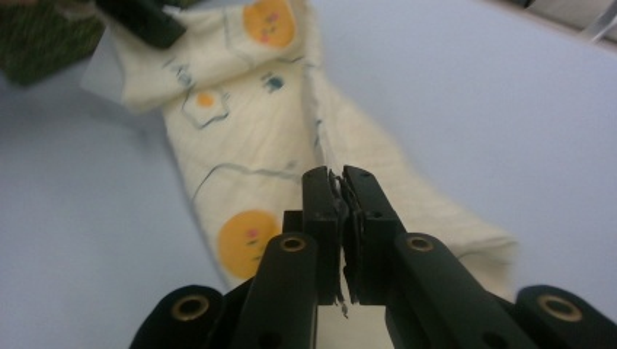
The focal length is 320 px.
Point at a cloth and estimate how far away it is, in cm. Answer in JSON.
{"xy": [262, 121], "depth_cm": 20.1}
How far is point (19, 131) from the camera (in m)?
0.223
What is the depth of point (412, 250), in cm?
6.7
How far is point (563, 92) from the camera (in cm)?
21.8
